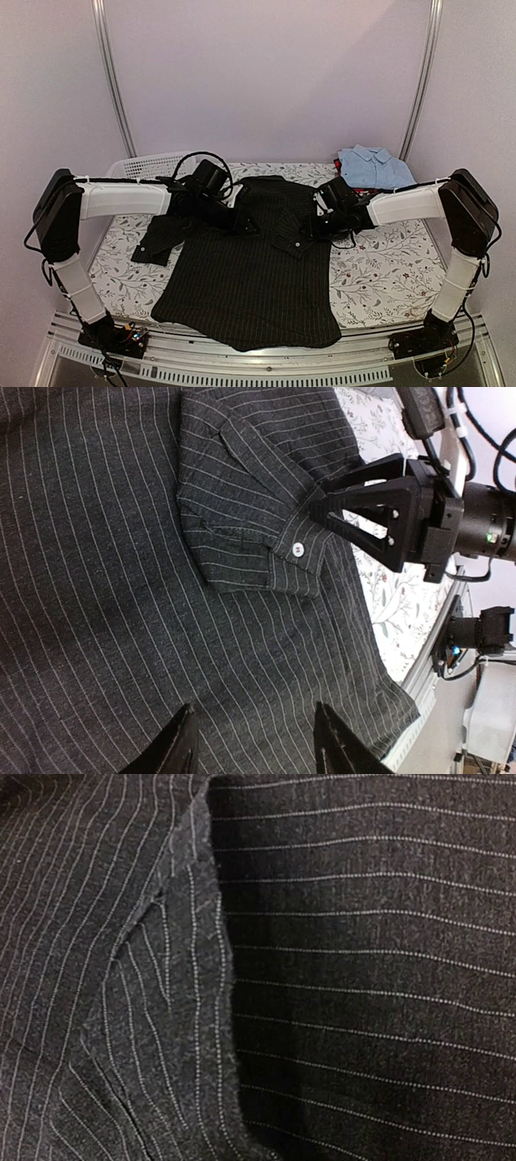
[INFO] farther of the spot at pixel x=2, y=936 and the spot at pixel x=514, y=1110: the spot at pixel x=2, y=936
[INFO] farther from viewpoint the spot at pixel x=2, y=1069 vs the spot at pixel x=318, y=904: the spot at pixel x=2, y=1069
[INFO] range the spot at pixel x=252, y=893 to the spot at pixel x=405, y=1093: 8.2 cm
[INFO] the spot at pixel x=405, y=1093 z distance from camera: 10.4 cm
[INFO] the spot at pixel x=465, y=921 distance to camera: 11.0 cm
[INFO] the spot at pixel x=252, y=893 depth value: 14.2 cm
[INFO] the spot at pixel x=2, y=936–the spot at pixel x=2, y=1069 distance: 7.1 cm
